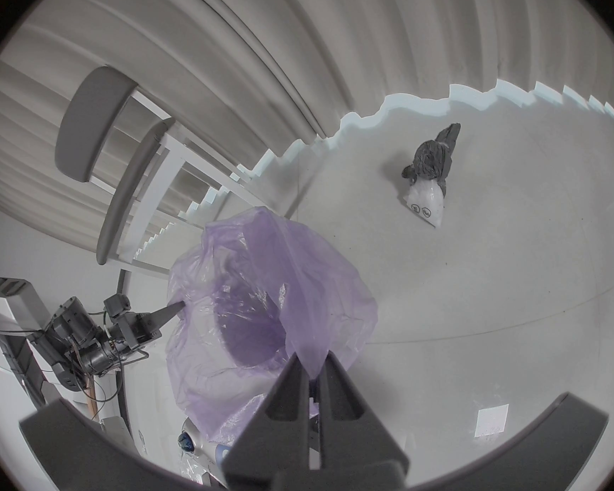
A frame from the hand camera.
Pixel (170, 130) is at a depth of 30 cm.
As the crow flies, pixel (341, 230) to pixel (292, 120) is 42 cm.
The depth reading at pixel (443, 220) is 36 cm.
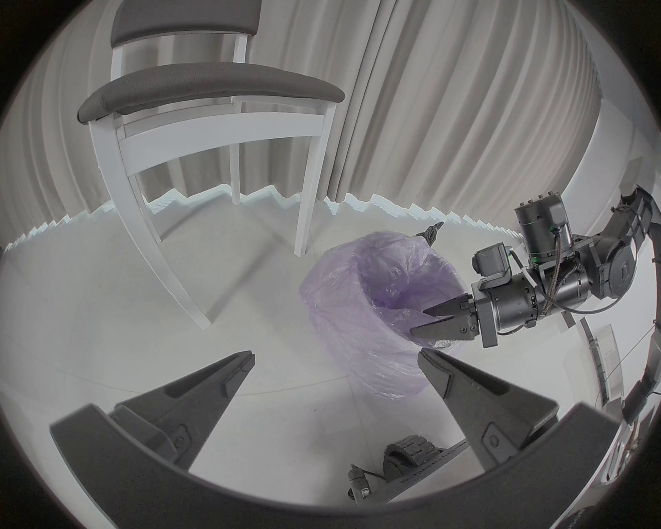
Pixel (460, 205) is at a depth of 107 cm.
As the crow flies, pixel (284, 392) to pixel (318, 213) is 66 cm.
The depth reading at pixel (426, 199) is 92 cm.
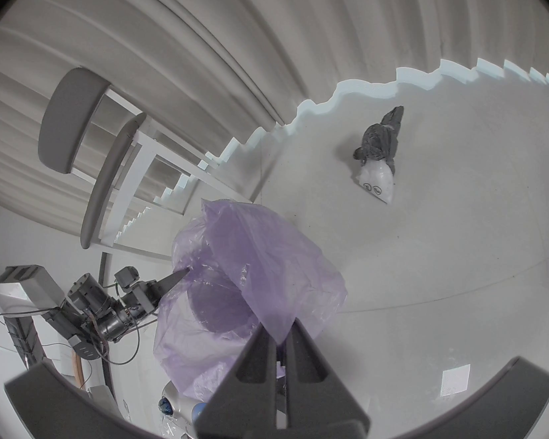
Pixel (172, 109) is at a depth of 58 cm.
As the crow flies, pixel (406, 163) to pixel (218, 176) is 77 cm.
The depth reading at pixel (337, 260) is 41 cm.
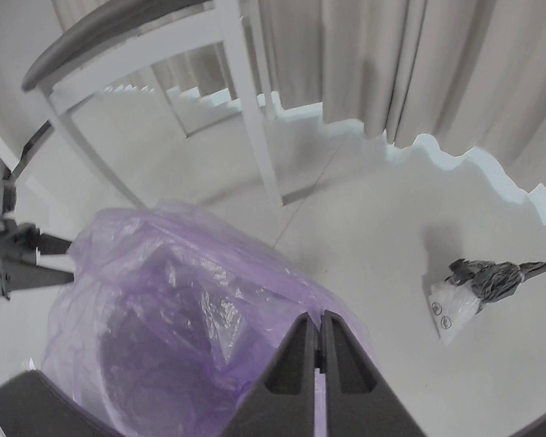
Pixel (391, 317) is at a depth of 32 cm.
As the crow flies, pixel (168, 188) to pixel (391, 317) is 66 cm.
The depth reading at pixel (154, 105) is 101 cm.
